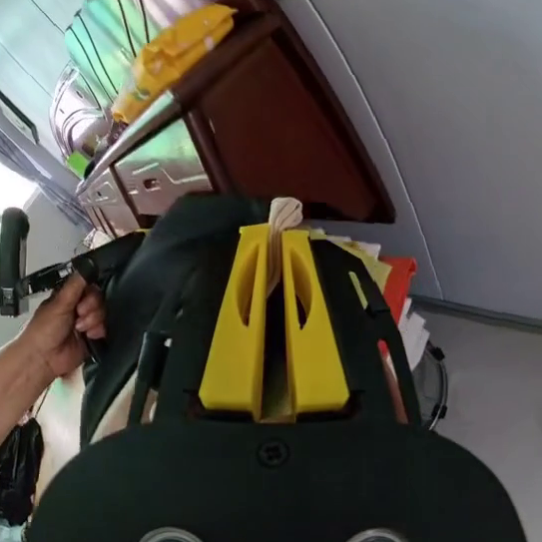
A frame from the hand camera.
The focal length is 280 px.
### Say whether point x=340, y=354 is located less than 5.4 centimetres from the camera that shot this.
No.

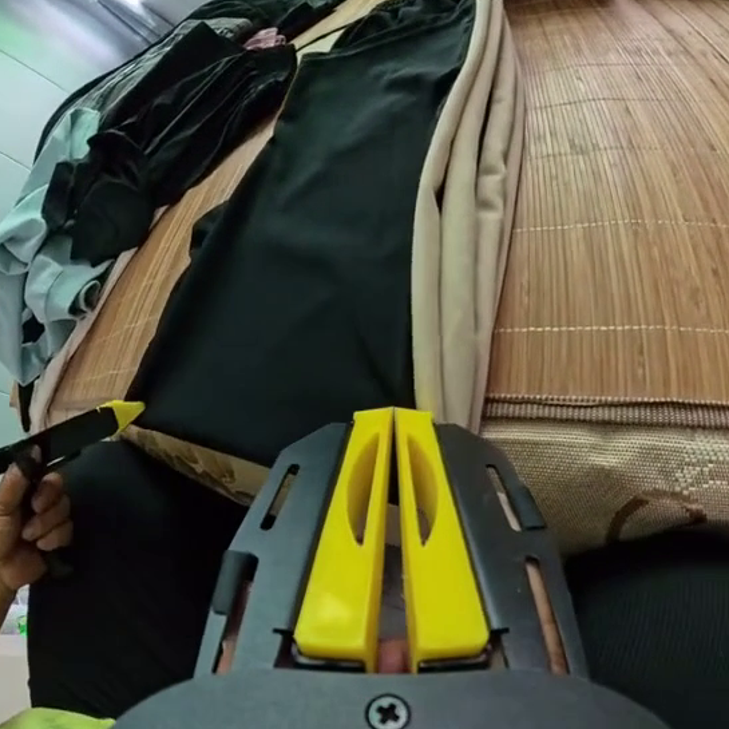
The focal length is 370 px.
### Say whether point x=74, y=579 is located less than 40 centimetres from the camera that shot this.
Yes.

